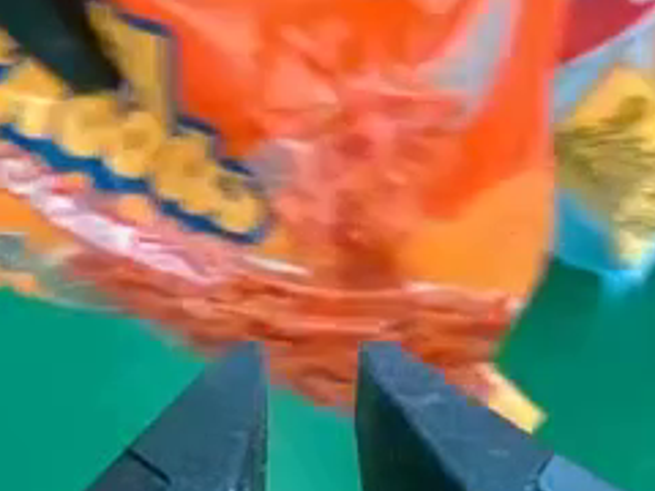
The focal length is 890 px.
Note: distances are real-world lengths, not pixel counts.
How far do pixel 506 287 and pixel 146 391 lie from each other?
0.517ft

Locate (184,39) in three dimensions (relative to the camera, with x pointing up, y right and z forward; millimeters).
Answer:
(32, -22, 134)

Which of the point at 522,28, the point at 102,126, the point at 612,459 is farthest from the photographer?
the point at 612,459

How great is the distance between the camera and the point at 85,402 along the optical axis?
0.27 metres

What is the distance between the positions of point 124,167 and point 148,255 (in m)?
0.01

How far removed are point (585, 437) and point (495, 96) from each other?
13.7 centimetres

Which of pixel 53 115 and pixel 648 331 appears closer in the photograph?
pixel 53 115

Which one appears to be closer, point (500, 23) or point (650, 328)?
point (500, 23)

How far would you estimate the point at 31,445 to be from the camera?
0.27 m

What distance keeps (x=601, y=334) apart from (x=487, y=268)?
12.2cm

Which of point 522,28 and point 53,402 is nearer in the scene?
point 522,28

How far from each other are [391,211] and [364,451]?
0.04 metres

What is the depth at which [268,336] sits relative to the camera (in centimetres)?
14.2

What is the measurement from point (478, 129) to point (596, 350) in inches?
5.13

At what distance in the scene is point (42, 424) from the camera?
0.27m

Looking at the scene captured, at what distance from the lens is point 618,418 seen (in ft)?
0.78

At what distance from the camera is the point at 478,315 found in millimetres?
134

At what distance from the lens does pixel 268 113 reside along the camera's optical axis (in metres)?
0.13

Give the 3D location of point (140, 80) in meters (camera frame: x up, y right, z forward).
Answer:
(0.027, -0.031, 0.144)

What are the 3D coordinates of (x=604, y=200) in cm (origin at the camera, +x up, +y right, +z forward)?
(1.1, 6.5, 21.7)

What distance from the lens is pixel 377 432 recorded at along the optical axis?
0.09 meters

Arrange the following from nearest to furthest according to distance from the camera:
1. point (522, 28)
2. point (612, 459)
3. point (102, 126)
point (522, 28) → point (102, 126) → point (612, 459)

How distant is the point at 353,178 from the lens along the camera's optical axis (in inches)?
5.26
